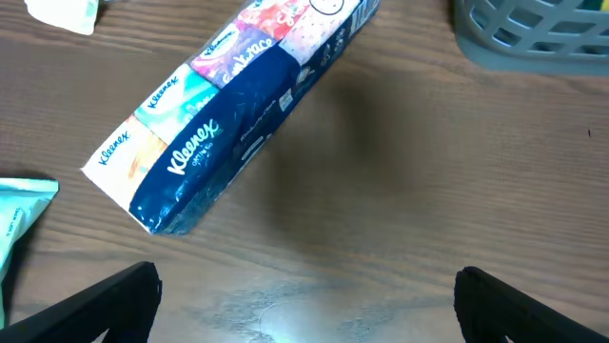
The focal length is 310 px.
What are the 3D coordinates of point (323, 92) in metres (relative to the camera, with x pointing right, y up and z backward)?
(0.015, 0.072, -0.281)

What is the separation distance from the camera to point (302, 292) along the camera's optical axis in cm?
24.2

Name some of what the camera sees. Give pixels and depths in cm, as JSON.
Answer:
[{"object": "Kleenex pack", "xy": [228, 124], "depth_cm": 21.7}]

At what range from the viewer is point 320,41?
235 mm

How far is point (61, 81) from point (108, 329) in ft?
1.028

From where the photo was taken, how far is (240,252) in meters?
0.251

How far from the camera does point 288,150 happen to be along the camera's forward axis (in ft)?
0.885

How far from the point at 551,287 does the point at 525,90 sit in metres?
0.168

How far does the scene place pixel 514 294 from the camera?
0.073 metres

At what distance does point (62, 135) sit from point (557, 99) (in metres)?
0.449

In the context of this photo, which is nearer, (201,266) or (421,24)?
(201,266)

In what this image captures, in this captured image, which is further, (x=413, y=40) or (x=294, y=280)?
(x=413, y=40)

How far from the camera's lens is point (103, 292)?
0.235 ft

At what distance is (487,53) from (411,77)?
0.212 feet

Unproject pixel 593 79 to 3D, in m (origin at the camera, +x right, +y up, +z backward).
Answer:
(0.259, 0.084, -0.277)

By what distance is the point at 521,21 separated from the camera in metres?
0.209

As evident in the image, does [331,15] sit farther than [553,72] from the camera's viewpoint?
No

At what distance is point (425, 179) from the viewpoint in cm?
26.0
